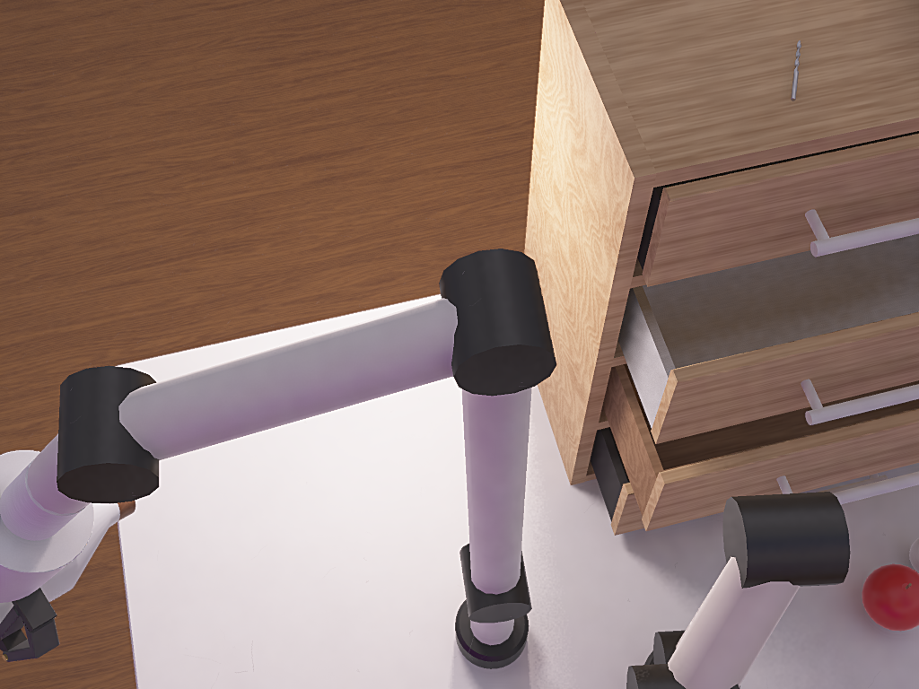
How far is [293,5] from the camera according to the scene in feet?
9.206

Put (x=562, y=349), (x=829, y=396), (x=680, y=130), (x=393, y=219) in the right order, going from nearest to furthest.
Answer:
(x=680, y=130)
(x=829, y=396)
(x=562, y=349)
(x=393, y=219)

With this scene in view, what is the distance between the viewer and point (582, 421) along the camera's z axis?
1.067m

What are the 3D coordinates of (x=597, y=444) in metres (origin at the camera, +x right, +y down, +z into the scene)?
(0.138, 0.100, 1.144)

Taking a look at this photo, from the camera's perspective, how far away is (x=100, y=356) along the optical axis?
7.608ft

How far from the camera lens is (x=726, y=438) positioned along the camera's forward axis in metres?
1.065

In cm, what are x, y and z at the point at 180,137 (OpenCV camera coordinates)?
(-63.2, -47.0, 260.1)

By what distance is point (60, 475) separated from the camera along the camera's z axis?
60.1 centimetres

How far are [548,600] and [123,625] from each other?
1.168 meters

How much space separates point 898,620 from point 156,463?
2.510ft

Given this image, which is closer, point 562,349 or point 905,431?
point 905,431

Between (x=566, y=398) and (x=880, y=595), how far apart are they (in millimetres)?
349

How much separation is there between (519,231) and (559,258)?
1.466m

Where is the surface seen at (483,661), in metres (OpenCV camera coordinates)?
(0.022, 0.298, 1.078)

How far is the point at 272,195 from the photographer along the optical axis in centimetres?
252.0

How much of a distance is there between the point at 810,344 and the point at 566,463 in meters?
0.390

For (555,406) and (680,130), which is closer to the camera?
(680,130)

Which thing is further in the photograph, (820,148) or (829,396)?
(829,396)

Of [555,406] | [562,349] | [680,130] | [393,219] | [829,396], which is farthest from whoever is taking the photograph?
[393,219]

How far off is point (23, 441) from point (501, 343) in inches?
74.09

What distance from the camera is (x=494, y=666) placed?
108.9 centimetres

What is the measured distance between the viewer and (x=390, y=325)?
23.39 inches

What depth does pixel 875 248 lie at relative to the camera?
1019 millimetres
